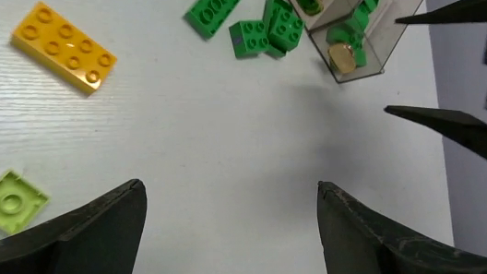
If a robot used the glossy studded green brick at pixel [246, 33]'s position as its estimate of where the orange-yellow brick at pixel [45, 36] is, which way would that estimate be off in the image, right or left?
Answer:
right
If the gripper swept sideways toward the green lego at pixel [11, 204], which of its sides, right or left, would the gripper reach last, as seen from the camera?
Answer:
left
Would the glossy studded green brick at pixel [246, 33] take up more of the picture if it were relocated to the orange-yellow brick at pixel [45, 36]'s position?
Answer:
yes
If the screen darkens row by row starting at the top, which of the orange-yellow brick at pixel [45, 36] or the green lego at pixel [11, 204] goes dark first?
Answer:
the orange-yellow brick
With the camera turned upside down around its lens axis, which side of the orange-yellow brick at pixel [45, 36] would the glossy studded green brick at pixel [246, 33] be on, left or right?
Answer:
left
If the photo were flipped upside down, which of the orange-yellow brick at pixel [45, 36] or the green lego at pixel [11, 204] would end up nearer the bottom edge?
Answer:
the orange-yellow brick
